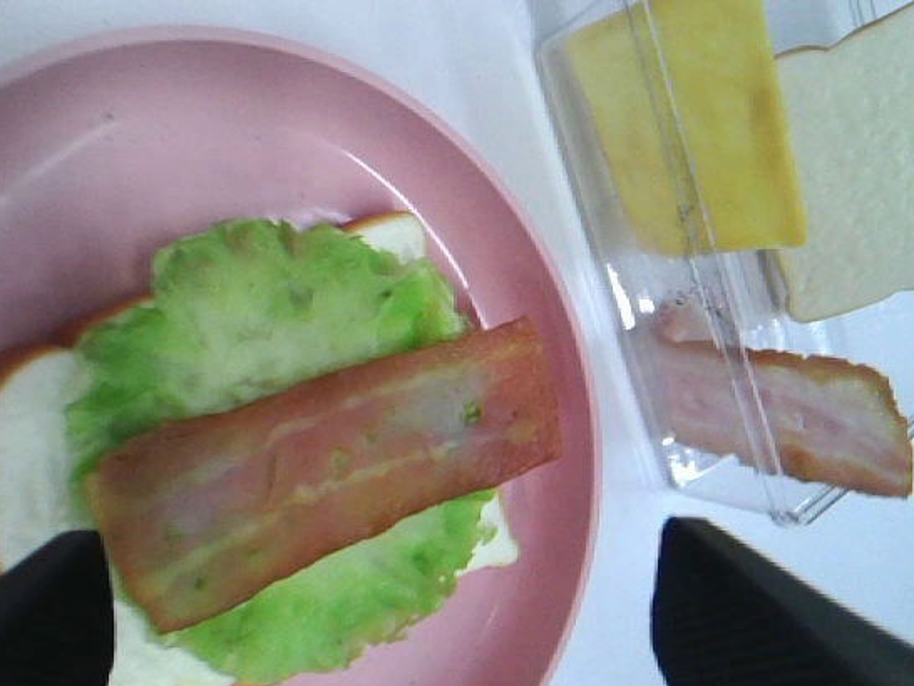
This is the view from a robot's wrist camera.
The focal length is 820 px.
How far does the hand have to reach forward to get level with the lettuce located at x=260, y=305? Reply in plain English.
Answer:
0.095 m.
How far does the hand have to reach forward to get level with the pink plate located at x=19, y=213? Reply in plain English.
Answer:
0.093 m.
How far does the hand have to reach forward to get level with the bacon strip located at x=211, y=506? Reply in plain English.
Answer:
0.063 m.
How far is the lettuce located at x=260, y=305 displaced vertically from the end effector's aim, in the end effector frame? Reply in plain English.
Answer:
0.014 m up in the wrist view.
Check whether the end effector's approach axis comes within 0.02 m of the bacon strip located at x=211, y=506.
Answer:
no
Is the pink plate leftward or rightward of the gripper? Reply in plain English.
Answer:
left
